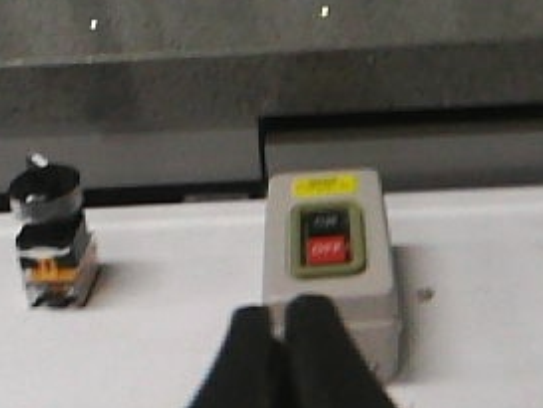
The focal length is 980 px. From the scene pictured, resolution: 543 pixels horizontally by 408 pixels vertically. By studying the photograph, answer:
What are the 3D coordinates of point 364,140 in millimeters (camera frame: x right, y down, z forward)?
(54, -37, 561)

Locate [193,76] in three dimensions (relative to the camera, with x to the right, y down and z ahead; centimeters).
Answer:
(-4.2, -6.9, 52.9)

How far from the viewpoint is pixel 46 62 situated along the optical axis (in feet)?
1.736

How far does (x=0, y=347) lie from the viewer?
486 millimetres

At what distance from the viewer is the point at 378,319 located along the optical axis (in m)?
0.421

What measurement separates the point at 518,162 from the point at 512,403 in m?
0.178

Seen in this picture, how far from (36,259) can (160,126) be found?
0.366ft

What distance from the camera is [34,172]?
49.0 cm

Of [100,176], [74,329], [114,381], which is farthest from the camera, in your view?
[100,176]

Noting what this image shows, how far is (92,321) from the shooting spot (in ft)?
1.632

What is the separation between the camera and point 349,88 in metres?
0.529

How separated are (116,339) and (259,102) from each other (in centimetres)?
14.8

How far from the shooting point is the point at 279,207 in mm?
476

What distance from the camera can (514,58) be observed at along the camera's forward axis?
1.688ft

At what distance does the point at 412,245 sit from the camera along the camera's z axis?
0.528 m

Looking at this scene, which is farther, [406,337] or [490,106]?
[490,106]

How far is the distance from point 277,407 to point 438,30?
45.9 centimetres

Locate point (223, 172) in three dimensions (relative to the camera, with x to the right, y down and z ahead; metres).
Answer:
(-0.028, -0.019, 0.580)

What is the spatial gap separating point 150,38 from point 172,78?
0.032 metres

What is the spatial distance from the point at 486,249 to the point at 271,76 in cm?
14.6

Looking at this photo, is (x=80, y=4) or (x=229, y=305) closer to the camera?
(x=229, y=305)

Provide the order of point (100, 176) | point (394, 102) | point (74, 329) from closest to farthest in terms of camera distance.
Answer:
point (74, 329) < point (394, 102) < point (100, 176)

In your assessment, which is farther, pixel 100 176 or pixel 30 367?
pixel 100 176
